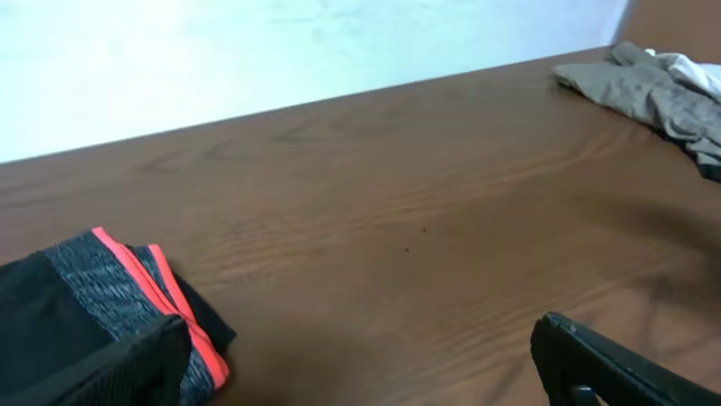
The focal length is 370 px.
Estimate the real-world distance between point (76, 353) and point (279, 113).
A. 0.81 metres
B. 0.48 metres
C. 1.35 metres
B
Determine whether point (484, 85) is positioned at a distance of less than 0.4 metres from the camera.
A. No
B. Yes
A
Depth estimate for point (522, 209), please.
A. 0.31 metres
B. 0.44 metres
B
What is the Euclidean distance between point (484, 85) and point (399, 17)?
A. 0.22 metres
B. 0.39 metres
A
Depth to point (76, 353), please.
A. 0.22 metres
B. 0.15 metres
A
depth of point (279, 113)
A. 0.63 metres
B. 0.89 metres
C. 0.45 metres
A
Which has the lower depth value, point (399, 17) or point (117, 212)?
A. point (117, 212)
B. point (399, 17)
A
